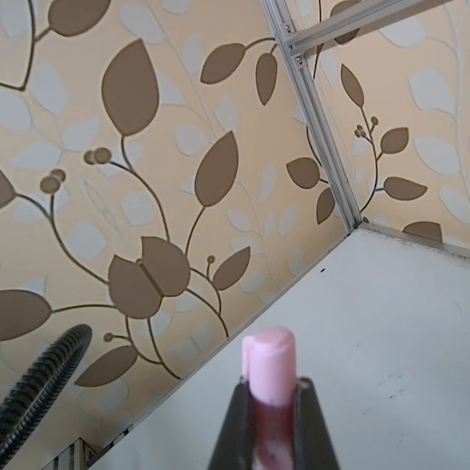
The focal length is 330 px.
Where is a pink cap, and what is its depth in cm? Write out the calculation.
Location: (269, 360)
Opposite edges: (242, 366), (296, 366)
Apparent size = 296 - 242 = 54 px
Real size ≈ 1.4 cm
Depth = focal length * real size / apparent size = 330 * 1.4 / 54 = 8.6 cm
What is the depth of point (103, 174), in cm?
58.6
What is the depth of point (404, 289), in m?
0.592
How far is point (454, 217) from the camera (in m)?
0.614
